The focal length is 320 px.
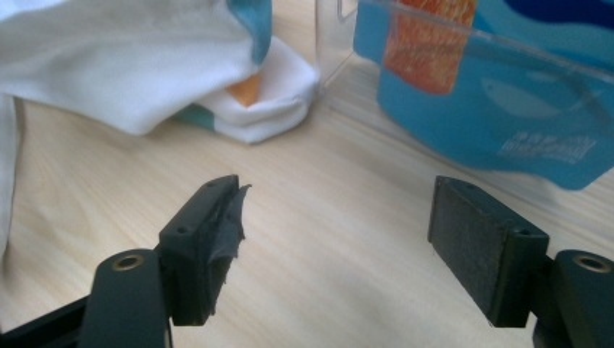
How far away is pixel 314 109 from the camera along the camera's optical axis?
0.204 metres

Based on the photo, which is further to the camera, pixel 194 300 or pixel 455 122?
pixel 455 122

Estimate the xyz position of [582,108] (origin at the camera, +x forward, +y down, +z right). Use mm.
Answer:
(127, -27, 113)

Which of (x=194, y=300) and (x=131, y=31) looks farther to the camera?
(x=131, y=31)

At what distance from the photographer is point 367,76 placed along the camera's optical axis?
213 mm

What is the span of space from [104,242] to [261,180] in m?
0.086

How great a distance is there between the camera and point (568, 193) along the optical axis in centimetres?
17.1

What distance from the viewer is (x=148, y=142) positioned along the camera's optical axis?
19.3cm

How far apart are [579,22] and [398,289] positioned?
0.403 feet

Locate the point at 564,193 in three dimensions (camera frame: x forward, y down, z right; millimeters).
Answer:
(171, 11, 141)

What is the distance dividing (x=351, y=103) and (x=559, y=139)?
0.110m

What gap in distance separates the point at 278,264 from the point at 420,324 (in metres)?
0.069

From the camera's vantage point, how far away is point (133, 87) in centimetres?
16.5

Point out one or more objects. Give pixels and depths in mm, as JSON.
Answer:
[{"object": "pouch", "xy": [506, 109], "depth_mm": 144}]

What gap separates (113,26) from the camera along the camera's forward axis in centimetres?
14.2

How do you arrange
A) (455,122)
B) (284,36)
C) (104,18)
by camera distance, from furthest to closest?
(284,36) > (455,122) > (104,18)

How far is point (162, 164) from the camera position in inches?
7.26

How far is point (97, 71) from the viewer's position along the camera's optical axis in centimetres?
16.4
